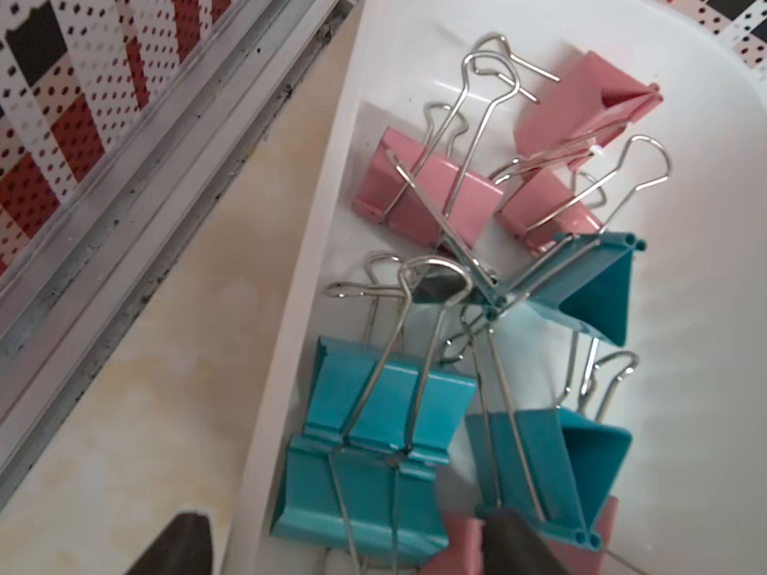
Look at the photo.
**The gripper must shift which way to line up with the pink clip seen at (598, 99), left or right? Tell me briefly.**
From what I can see, right.

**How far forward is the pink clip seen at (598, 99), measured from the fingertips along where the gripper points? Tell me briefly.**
5.3 inches.

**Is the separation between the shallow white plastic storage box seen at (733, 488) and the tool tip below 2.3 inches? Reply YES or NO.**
NO

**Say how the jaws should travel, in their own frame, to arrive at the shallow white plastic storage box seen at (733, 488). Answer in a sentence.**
It's 5.1 inches to the right, 1.8 inches down and 1.9 inches forward in the gripper's frame.

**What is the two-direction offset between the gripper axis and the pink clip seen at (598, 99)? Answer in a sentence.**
To center the pink clip seen at (598, 99) on the tool axis, the gripper moves 4.0 inches to the right and 2.2 inches up.

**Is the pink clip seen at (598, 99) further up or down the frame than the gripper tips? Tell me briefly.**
In the frame, the pink clip seen at (598, 99) appears further up.

